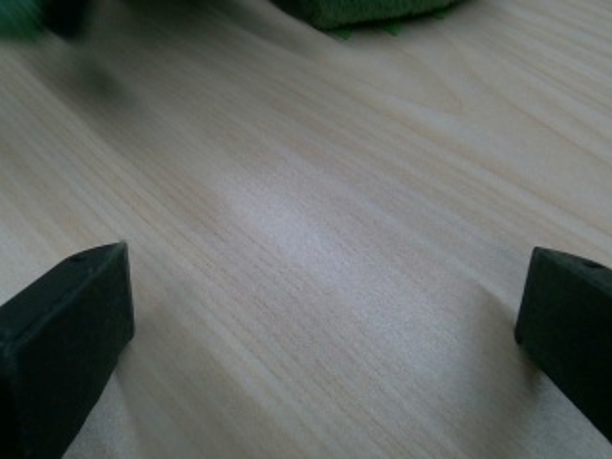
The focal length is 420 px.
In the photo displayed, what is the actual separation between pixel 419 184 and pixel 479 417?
0.198ft

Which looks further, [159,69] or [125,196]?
[159,69]

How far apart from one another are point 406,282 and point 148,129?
0.087m

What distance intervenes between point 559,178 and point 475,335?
5.6cm

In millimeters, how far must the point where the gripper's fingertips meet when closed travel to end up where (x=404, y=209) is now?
27

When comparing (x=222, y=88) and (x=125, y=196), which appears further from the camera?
(x=222, y=88)

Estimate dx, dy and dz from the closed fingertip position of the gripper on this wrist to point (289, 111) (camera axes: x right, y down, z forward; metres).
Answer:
(-0.008, -0.043, 0.017)

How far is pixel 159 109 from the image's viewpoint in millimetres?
128

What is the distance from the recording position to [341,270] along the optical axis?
106mm

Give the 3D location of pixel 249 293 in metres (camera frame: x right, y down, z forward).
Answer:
(-0.014, 0.016, 0.102)

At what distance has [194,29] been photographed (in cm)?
14.6

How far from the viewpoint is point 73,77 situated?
0.437 feet

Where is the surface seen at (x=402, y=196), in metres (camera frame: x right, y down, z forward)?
(0.027, -0.009, 0.117)

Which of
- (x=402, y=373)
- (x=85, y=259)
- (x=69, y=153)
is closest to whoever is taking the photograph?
(x=85, y=259)

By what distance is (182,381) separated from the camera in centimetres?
9.1

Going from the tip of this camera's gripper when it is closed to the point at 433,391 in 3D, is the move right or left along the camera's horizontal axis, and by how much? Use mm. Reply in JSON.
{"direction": "right", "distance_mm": 26}

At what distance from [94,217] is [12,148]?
3.8 cm

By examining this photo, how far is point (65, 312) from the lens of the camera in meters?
0.058

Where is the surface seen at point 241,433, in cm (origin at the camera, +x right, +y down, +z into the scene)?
(-1.4, 4.3, 8.7)

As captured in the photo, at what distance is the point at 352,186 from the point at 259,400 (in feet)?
0.201

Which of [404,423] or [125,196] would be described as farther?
[125,196]

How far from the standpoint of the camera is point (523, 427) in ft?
0.298

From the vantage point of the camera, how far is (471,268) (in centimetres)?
10.8

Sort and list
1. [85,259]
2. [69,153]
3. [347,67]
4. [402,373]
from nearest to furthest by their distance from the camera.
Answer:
[85,259]
[402,373]
[69,153]
[347,67]

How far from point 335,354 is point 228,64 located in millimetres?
100

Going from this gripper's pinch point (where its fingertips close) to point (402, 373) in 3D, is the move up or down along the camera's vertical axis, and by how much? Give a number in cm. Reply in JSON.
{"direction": "down", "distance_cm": 2.6}

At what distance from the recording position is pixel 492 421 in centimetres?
9.1
